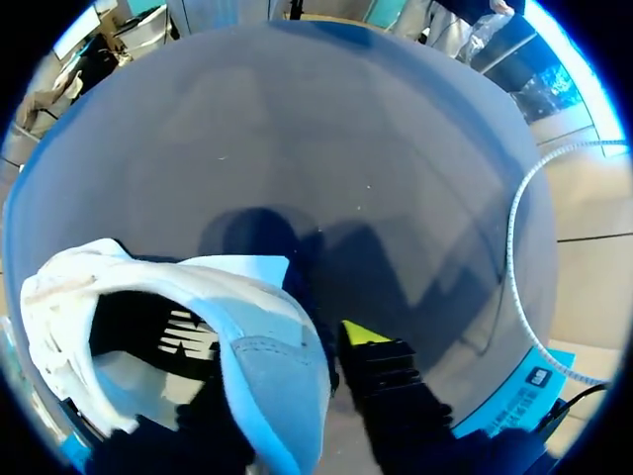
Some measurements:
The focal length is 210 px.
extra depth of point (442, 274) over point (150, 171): 41 mm.
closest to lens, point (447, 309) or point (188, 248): Point (188, 248).
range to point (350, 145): 160 mm.
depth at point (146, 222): 126 mm.
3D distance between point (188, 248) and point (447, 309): 234 mm.
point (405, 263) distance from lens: 162 mm.
